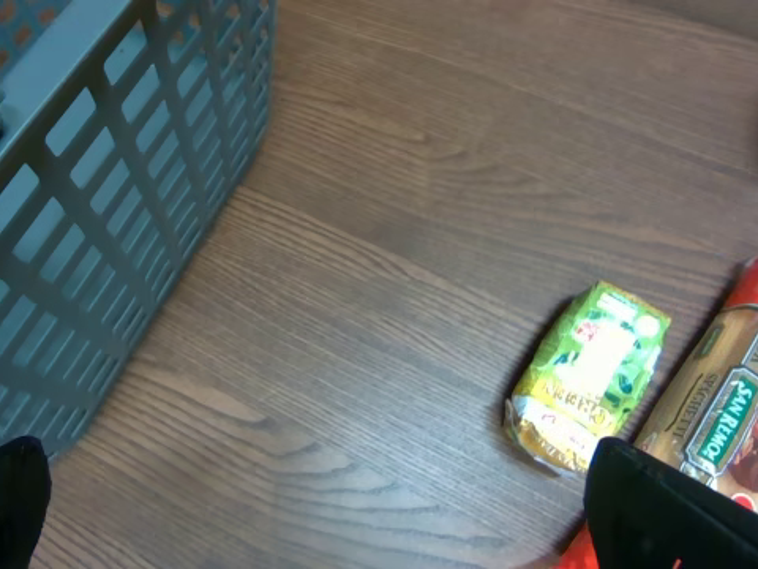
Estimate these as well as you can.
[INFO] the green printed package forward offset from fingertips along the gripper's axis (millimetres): 205
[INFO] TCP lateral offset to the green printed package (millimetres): right: 181
